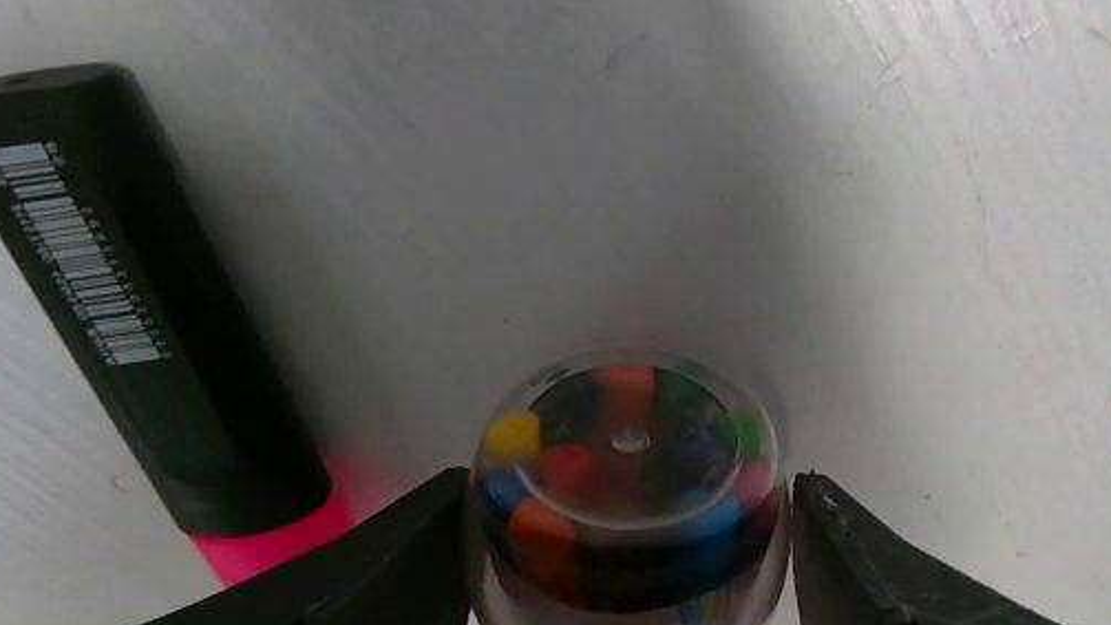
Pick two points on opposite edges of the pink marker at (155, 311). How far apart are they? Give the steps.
Actual size: about 2.4 cm
Edge pixels: (72, 353), (226, 276)
Size in pixels = sqrt((226 - 72)^2 + (353 - 276)^2) = 172 px
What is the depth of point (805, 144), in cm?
12.4
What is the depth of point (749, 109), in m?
0.120
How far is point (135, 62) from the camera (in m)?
0.113
